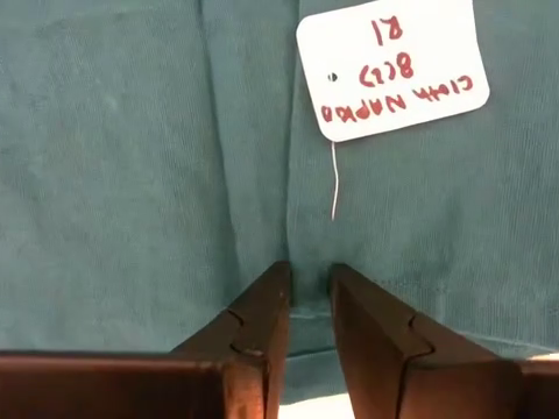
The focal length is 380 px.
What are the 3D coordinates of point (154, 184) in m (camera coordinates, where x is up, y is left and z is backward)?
(0.007, 0.036, -0.107)

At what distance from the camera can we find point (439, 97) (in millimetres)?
108

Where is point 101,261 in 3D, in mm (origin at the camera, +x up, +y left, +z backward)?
(-15, 51, -107)

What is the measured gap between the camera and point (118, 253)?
10.7cm

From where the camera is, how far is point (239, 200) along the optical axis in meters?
0.110

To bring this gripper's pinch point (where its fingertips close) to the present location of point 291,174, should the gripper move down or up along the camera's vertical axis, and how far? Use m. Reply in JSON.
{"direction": "up", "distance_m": 0.031}

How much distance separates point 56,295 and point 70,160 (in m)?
0.039

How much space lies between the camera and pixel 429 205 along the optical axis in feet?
0.360

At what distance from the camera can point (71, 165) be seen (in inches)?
4.10

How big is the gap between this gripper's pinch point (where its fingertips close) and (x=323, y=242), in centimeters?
1.2

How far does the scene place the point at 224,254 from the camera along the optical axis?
110 mm

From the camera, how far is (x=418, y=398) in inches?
2.15

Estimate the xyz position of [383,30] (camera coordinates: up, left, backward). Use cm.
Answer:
(5.0, -2.9, -10.7)

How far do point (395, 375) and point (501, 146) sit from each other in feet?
0.265

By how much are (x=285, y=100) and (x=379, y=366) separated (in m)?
0.074

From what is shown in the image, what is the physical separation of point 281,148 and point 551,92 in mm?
80

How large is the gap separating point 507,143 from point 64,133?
12.6 centimetres

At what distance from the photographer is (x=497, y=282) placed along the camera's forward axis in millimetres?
110

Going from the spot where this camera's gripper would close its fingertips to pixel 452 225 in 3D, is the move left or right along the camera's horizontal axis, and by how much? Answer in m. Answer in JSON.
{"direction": "right", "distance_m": 0.042}

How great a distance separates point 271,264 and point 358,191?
33 mm

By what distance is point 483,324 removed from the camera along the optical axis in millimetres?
110

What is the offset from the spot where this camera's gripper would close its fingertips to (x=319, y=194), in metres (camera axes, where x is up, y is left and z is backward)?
(0.025, -0.003, 0.000)
